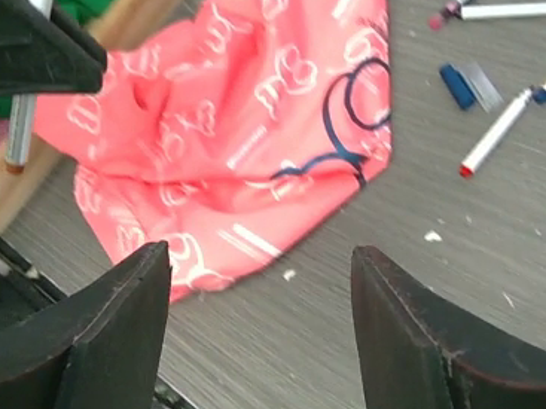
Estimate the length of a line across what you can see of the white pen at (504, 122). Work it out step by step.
True size ≈ 8.5 cm
Endpoints: (461, 176), (532, 89)
Apparent size = √((532 − 461)² + (176 − 89)²) = 112 px
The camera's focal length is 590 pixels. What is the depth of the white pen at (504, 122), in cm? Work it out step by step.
Depth = focal length × true size ÷ apparent size = 590 × 8.5 ÷ 112 = 44.8 cm
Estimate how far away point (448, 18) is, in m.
0.487
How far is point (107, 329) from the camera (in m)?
0.095
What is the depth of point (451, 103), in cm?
45.1
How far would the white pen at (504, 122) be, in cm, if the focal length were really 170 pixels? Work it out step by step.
Depth = focal length × true size ÷ apparent size = 170 × 8.5 ÷ 112 = 12.9 cm
